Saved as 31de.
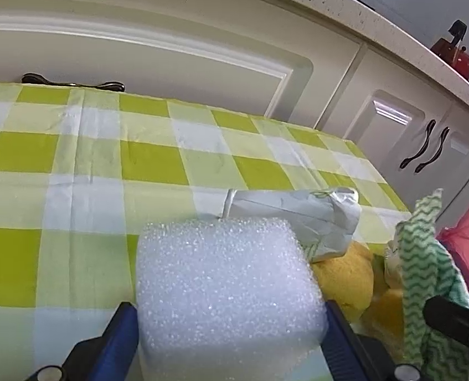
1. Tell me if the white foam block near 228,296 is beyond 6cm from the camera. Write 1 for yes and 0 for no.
1
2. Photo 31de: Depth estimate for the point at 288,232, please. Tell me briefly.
Estimated at 13.5cm.
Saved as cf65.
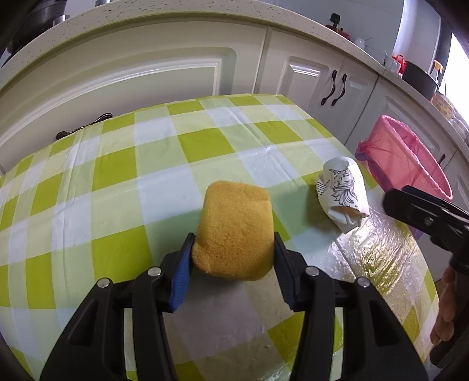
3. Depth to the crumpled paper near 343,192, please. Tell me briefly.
Approximately 12.4cm.
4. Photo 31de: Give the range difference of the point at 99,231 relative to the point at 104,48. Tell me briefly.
Depth difference is -14.6cm.
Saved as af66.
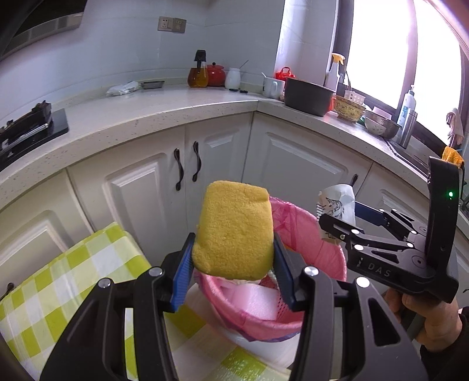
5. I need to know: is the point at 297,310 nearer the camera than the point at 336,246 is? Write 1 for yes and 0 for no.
1
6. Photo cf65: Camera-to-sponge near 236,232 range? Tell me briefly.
About 10.9cm from the camera.
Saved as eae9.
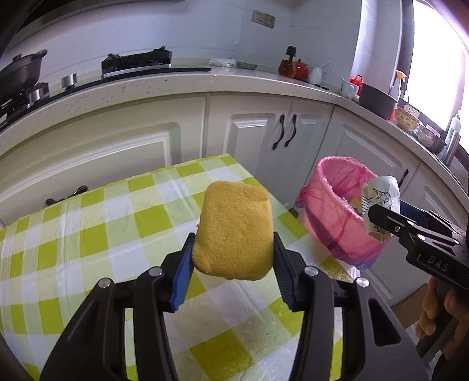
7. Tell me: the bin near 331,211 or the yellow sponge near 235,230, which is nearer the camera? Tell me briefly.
The yellow sponge is the nearer one.
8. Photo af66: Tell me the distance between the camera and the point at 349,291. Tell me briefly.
Roughly 6.3cm.
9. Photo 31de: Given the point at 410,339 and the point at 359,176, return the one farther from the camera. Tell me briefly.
It's the point at 359,176.
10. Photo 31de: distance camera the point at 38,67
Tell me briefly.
34.0cm from the camera.
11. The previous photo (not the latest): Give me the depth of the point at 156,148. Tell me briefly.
About 37.8cm.
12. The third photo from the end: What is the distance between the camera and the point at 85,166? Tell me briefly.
16.7cm or so.
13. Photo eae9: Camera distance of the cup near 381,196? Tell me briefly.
Depth: 14.1cm.
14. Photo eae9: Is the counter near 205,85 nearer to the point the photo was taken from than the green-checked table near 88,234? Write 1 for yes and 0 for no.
0
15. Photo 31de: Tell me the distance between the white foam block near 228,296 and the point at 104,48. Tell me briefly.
approx 35.4cm
